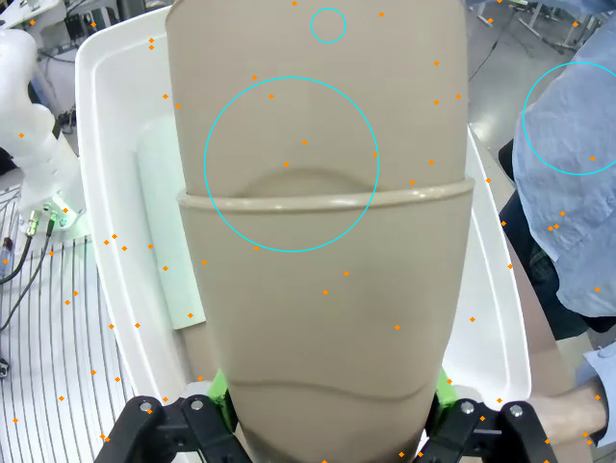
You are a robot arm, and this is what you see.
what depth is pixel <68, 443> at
Approximately 0.429 m
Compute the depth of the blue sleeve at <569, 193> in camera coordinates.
Approximately 0.419 m
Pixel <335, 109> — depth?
Approximately 0.062 m
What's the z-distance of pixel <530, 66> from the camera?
Approximately 2.625 m
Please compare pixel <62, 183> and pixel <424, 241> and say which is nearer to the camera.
Pixel <424, 241>
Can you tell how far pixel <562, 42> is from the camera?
Approximately 3.172 m
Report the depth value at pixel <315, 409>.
Approximately 0.086 m
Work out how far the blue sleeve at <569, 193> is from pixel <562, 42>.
Approximately 4.866 m
